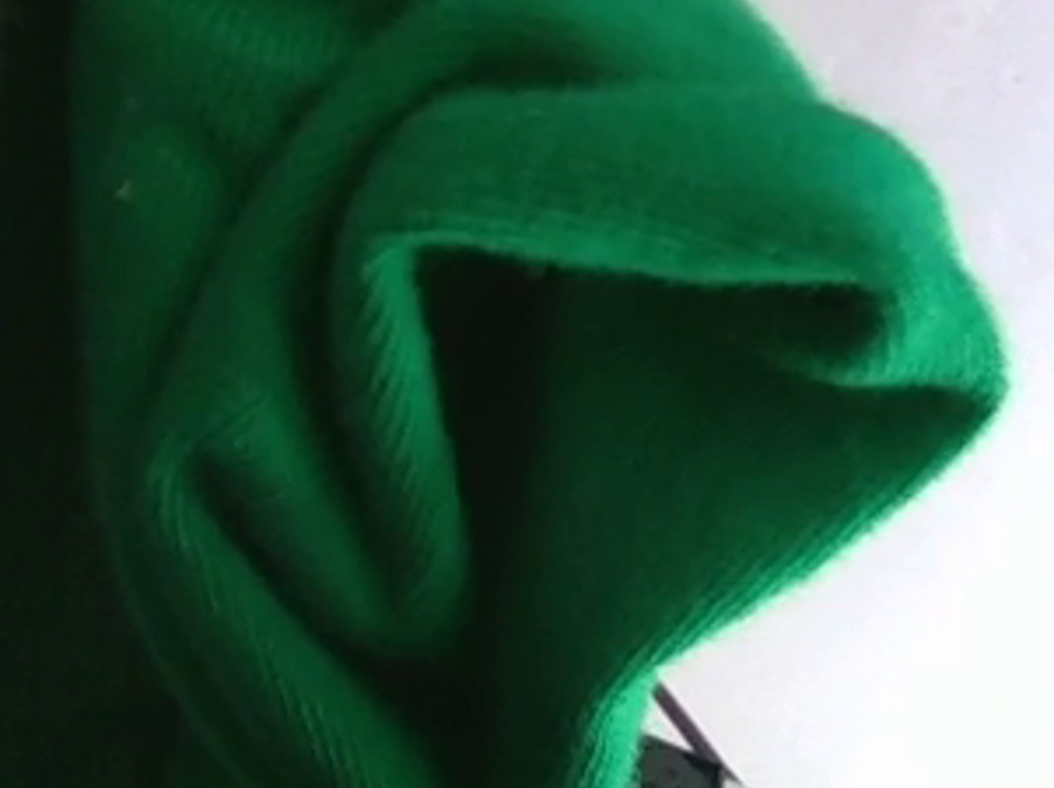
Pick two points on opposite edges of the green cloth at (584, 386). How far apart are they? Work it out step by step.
Real span ≈ 5.7 cm
Edges: (92, 386), (999, 386)
Apparent span = 999 − 92 = 907 px
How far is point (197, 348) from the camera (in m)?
0.086
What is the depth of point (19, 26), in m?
0.082
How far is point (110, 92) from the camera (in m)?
0.086
